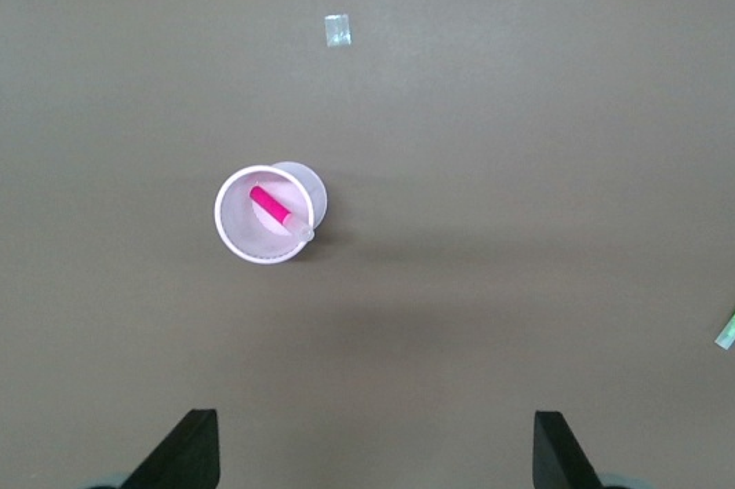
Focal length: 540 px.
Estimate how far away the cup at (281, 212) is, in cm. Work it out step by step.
True span ≈ 11.1 cm
Opposite edges: (215, 221), (326, 206)
Apparent span = sqrt((326 - 215)^2 + (221 - 206)^2) = 112 px
Depth = focal length * true span / apparent span = 540 * 11.1 / 112 = 53.5 cm
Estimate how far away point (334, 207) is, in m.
0.58
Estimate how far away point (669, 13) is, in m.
0.54
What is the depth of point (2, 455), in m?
0.64
